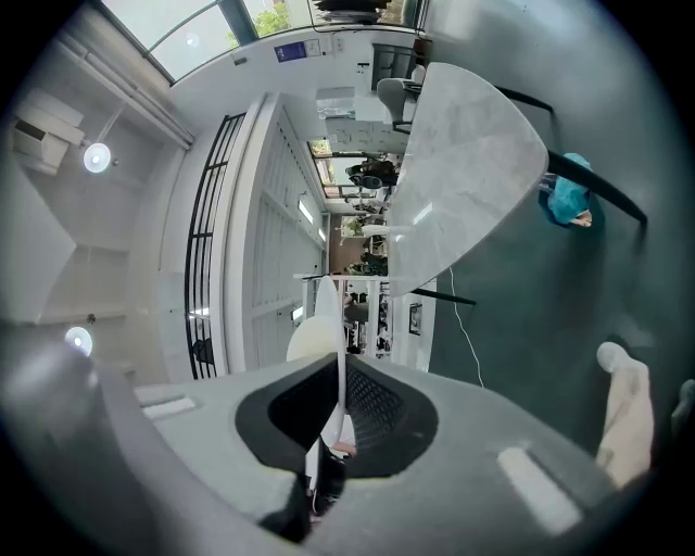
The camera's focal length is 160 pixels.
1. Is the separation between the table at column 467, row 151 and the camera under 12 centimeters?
Nope
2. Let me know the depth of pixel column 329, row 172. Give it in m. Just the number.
4.532
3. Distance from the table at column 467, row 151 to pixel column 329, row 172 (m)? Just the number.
5.186
